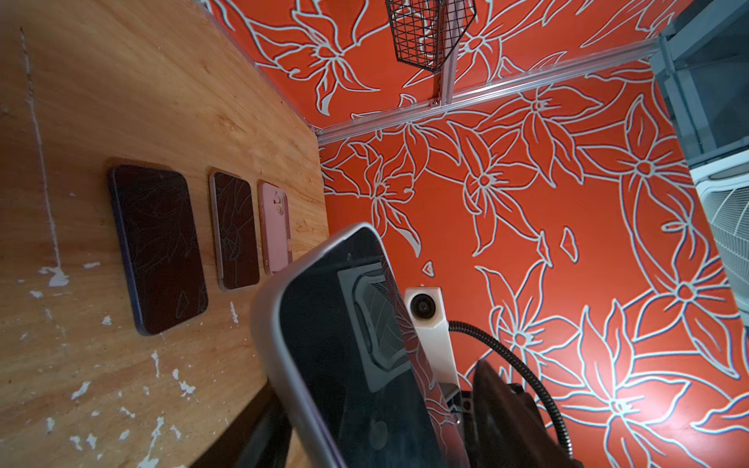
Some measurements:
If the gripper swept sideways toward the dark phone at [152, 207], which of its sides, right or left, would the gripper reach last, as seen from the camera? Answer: left
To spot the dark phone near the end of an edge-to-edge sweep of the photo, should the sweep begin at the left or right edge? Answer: right
